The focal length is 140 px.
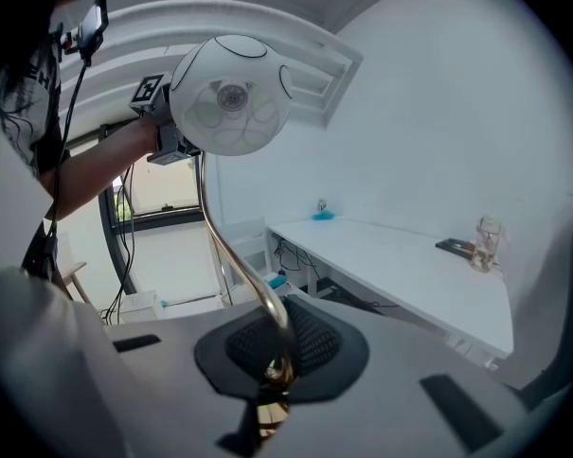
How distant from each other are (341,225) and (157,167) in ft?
5.389

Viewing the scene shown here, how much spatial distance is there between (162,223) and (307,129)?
4.561 feet

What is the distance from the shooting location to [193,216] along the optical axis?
0.994 m

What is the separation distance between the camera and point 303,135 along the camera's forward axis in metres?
1.025

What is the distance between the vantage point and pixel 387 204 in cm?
77.1

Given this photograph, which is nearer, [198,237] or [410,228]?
[410,228]

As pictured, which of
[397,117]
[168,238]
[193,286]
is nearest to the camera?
[397,117]

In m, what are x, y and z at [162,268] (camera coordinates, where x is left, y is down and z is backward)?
(1.082, 0.346, -0.990)

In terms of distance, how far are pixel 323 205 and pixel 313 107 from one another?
2.887ft

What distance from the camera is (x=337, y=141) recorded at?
1.012 metres

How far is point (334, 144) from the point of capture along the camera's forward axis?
1.048m

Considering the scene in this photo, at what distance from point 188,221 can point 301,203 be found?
0.909 metres

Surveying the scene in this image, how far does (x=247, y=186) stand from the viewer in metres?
0.931

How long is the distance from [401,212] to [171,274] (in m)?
1.789

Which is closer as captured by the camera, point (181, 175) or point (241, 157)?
point (241, 157)

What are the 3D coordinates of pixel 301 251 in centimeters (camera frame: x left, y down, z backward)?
(-12.0, 17.5, -111.2)

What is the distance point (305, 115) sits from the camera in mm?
995

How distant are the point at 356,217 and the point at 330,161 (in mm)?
534

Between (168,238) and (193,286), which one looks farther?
(193,286)

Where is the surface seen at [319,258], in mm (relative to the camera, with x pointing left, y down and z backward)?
(-118, 106, -496)

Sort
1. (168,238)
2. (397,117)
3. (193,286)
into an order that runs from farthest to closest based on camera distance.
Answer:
(193,286) > (168,238) > (397,117)

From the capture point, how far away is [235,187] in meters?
0.896

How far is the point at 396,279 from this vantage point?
0.300 meters
